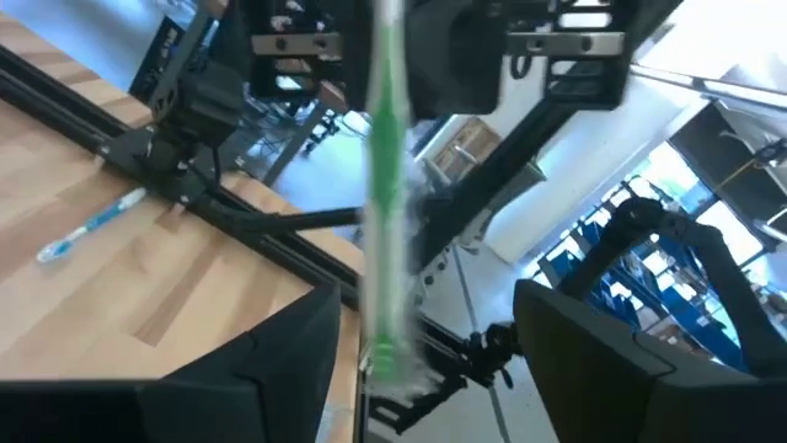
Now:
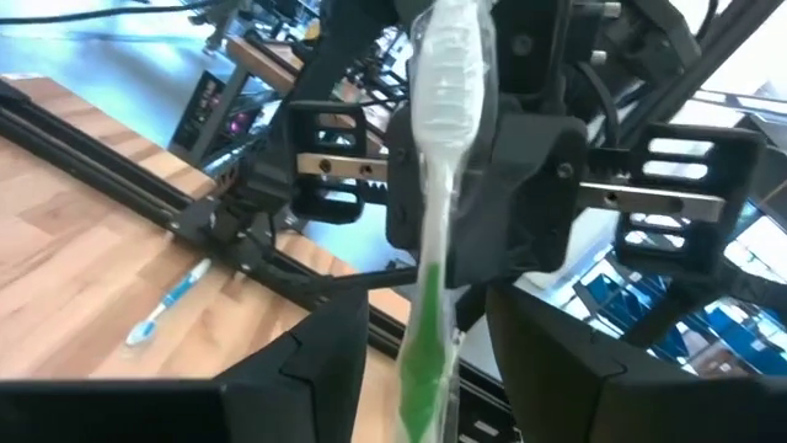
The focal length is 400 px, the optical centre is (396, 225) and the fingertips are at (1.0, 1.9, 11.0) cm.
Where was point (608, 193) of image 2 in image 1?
[532, 41]
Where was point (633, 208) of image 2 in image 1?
[553, 53]
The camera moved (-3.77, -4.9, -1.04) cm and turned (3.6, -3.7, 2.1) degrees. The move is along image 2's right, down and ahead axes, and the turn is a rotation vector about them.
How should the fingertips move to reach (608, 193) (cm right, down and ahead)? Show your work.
Match in image 1: (532, 41)
Lens distortion: small
Corrected for the turn = (532, 41) rotated by (-3.6, 3.7, -2.1) degrees = (551, 61)
Shift in y = 61 - 193 = -132 px
Pixels from centre = 61 - 225 = -164 px
Depth = (focal length × move down - pixels from centre × move ahead) / shift = (400 × (-4.9) - (-164) × (-1.04)) / (-132) = (-1960 - 170.56) / (-132) = -2130.56 / (-132) = 16.1 cm
Right of the camera = (x - centre x) × depth / focal length = (608 - 396) × 16.1 / 400 = 8.5 cm
Down from the camera = (y - centre y) × depth / focal length = (193 - 225) × 16.1 / 400 = -1.3 cm
Offset = (right, down, depth) - fingertips = (8.5, -1.3, 16.1) - (1.0, 1.9, 11.0) = (7.5, -3.2, 5.1) cm
Between the fingers? no
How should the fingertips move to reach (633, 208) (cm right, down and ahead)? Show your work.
Match in image 1: (553, 53)
Lens distortion: small
Corrected for the turn = (553, 53) rotated by (-3.6, 3.7, -2.1) degrees = (573, 72)
Shift in y = 72 - 208 = -136 px
Pixels from centre = 72 - 225 = -153 px
Depth = (focal length × move down - pixels from centre × move ahead) / shift = (400 × (-4.9) - (-153) × (-1.04)) / (-136) = (-1960 - 159.12) / (-136) = -2119.12 / (-136) = 15.6 cm
Right of the camera ≈ 9.4 cm
Down from the camera ≈ -0.7 cm
Offset = (right, down, depth) - fingertips = (9.4, -0.7, 15.6) - (1.0, 1.9, 11.0) = (8.4, -2.6, 4.6) cm
Between the fingers? no
